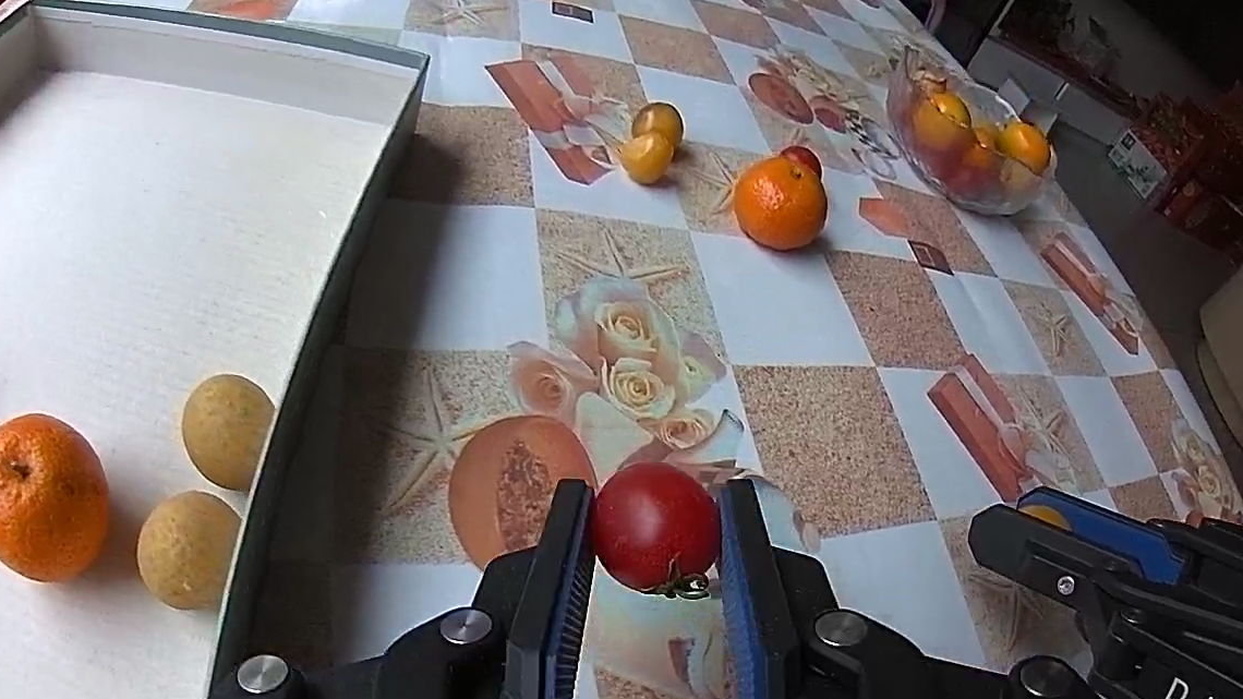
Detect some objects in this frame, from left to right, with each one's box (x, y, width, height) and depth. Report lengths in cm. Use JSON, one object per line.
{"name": "small yellow-brown fruit", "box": [136, 491, 104, 119], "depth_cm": 10.9}
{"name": "small yellow-brown fruit", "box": [181, 374, 93, 117], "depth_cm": 13.0}
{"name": "small yellow-brown fruit", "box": [619, 132, 56, 53], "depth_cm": 27.1}
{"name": "small yellow-brown fruit", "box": [631, 101, 53, 49], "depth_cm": 28.6}
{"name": "orange tangerine", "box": [733, 155, 96, 96], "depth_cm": 26.3}
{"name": "clear glass bowl", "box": [888, 44, 169, 172], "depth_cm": 35.3}
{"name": "orange tangerine", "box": [912, 94, 58, 61], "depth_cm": 34.9}
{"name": "orange tangerine", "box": [995, 119, 57, 55], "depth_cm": 37.8}

